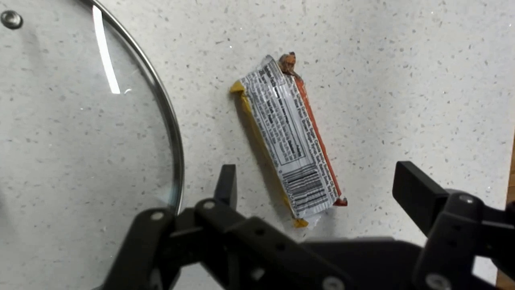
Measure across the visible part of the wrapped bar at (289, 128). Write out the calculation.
Actual size ≈ 11.1 cm
Endpoints: (259, 66), (328, 208)
Size in the image = sqrt((328 - 259)^2 + (208 - 66)^2) = 158 px
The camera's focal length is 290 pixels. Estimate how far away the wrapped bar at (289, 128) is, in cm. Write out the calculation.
Depth = focal length * actual size / size in the image = 290 * 11.1 / 158 = 20.4 cm
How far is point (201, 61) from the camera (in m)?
0.201
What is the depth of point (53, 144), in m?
0.208
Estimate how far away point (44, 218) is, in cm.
22.3
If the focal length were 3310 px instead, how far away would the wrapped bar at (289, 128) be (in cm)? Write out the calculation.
Depth = focal length * actual size / size in the image = 3310 * 11.1 / 158 = 232.5 cm
